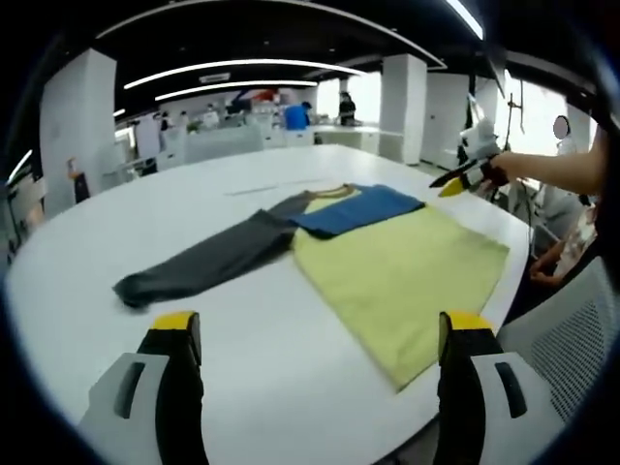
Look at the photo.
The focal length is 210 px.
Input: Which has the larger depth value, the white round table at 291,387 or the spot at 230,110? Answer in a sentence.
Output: In this photo, of the white round table at 291,387 and the spot at 230,110, the more distant one is the spot at 230,110.
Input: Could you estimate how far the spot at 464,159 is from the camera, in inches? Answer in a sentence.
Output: Looking through the camera, the spot at 464,159 is about 28.8 inches away.
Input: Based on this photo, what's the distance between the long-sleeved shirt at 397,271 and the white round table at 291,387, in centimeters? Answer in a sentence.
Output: The estimated distance from the white round table at 291,387 to the long-sleeved shirt at 397,271 is 20.4 centimeters.
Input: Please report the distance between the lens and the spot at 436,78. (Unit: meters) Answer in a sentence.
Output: Measured from the camera, the spot at 436,78 is 3.434 meters away.
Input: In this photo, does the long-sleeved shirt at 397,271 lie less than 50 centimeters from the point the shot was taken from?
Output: Yes
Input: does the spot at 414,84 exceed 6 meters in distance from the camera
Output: No
